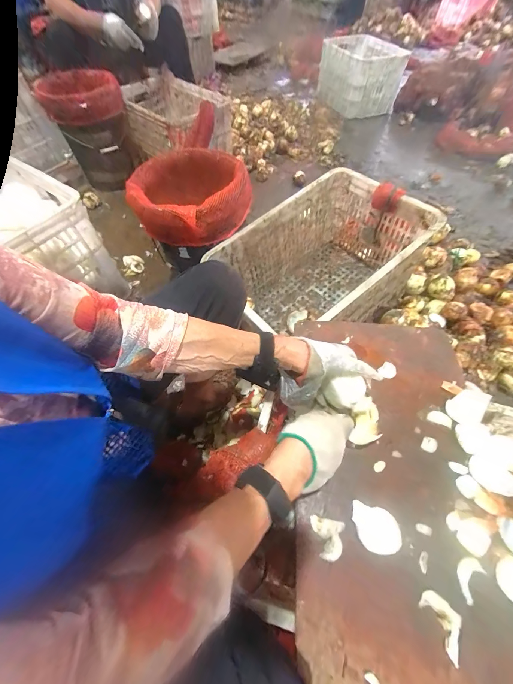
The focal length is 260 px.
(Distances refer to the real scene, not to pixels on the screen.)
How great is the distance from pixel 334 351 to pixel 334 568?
277 millimetres

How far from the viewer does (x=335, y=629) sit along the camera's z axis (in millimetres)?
302

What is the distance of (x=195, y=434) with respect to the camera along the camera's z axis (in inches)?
27.45

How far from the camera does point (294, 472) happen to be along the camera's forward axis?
0.961 ft

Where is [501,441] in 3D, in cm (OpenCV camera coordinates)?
(36.4, 14.8, 38.8)

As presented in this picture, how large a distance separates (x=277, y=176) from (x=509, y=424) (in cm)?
144.3

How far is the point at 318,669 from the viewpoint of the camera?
285 millimetres

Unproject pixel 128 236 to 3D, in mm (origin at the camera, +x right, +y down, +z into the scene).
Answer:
(-593, -489, 1214)

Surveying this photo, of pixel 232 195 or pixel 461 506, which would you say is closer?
pixel 461 506

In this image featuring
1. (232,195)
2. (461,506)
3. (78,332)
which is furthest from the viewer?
(232,195)

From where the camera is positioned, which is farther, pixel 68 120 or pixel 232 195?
pixel 68 120

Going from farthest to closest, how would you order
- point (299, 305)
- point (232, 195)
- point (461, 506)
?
point (299, 305) > point (232, 195) > point (461, 506)

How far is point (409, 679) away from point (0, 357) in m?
0.508

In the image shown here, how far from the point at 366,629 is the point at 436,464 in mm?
226

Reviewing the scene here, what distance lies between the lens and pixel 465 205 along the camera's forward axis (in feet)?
4.115

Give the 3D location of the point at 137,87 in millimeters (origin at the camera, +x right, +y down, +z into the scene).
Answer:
(-633, -1348, 1389)

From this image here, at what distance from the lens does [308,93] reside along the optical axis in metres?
2.100

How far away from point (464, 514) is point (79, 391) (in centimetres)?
49.0

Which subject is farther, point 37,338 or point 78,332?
point 78,332

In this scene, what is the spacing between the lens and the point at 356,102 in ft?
5.850

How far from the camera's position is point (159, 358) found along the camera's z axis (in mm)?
310

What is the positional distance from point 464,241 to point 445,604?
1162mm

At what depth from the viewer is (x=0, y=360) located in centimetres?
19.6
